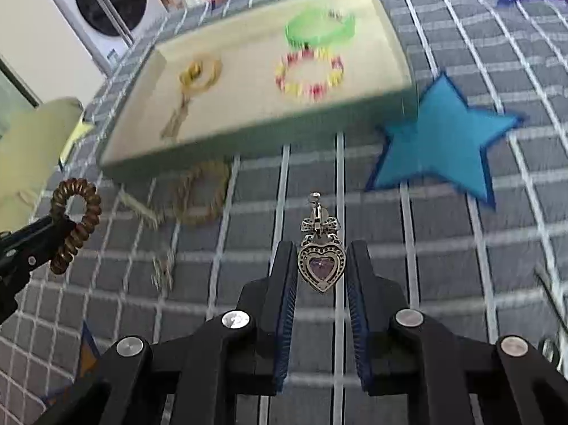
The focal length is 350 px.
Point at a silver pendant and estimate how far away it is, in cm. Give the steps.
Position in the image: (320, 260)
Endpoints: (302, 242), (340, 242)
Apparent span = 340 - 302 = 38 px
Physical span ≈ 1.4 cm
Depth = focal length * physical span / apparent span = 350 * 1.4 / 38 = 12.9 cm
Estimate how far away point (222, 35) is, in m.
0.399
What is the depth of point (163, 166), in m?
0.282
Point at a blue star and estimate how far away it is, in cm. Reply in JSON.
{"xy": [446, 143], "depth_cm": 23.8}
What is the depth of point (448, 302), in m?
0.174
